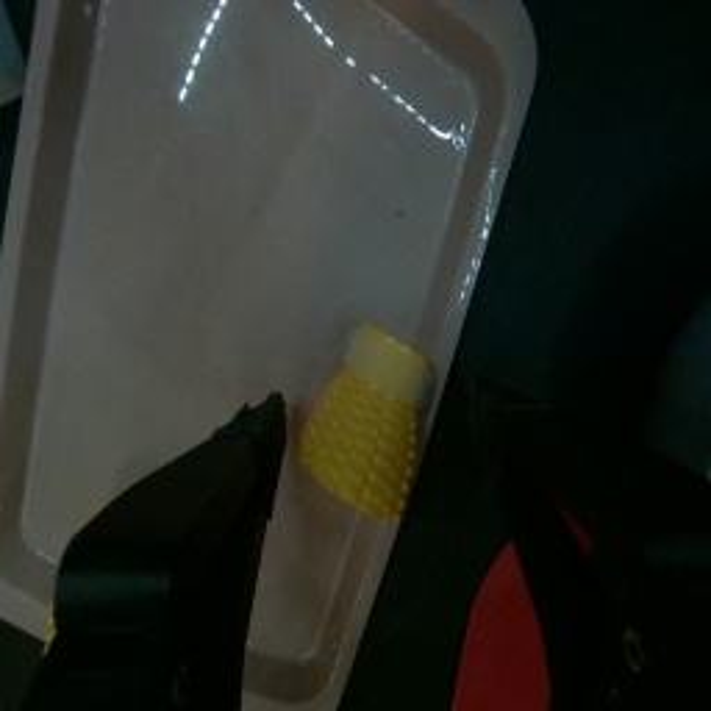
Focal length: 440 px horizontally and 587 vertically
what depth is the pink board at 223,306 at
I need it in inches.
6

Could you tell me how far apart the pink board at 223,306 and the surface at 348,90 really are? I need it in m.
0.07

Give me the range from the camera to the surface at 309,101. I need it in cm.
15

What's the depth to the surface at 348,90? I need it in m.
0.15

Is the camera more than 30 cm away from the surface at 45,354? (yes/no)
no

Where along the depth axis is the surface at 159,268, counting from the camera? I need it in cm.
15

